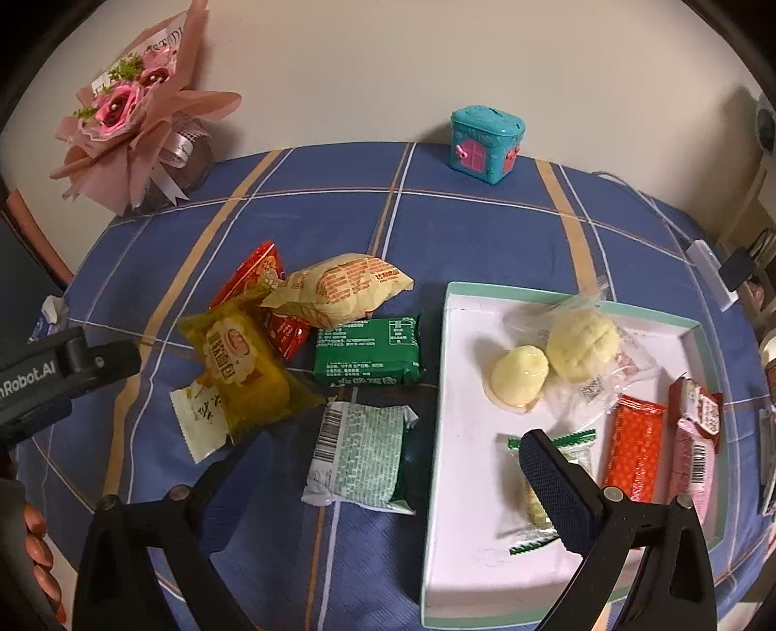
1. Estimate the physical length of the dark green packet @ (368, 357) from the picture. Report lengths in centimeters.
Around 6.9 centimeters.
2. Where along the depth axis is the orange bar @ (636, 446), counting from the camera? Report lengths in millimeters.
Around 159 millimeters.
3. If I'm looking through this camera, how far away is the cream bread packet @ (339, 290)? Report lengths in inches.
Around 7.0 inches.
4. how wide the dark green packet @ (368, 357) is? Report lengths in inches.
Around 1.7 inches.
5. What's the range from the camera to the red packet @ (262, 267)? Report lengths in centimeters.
Around 21.9 centimeters.
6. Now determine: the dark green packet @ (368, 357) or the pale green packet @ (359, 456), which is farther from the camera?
The dark green packet.
